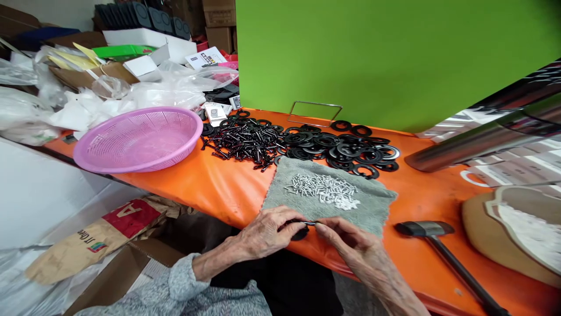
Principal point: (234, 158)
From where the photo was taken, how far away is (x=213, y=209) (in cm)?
31.4

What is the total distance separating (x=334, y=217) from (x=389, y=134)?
46.4 centimetres

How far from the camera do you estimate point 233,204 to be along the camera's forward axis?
1.025 ft

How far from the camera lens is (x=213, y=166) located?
1.287 ft

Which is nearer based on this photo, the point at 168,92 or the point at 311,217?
the point at 311,217

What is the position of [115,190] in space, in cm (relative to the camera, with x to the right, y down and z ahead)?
(-56.5, 20.3, 65.1)

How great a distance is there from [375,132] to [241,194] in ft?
1.680

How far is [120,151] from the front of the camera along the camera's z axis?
1.486ft

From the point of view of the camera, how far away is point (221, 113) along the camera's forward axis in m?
0.518

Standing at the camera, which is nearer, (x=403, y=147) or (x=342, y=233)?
(x=342, y=233)

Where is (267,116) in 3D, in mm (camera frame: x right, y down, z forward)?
(132, -216, 537)

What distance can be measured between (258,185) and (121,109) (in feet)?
1.840

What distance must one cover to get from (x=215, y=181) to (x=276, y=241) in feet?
0.692

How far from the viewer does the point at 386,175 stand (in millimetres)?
354

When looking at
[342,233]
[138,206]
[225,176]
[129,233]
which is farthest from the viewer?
[138,206]

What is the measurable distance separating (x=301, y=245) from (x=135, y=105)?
28.72 inches

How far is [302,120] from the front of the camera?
1.668ft

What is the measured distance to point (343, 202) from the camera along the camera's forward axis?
0.298 metres

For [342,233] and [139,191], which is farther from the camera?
[139,191]

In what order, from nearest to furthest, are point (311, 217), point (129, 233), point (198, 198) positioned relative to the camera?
1. point (311, 217)
2. point (198, 198)
3. point (129, 233)

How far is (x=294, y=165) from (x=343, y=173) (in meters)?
0.114

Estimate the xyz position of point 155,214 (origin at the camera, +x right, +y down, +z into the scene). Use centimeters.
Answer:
(-35.9, 34.4, 62.6)

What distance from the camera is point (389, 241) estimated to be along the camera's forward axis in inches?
10.00
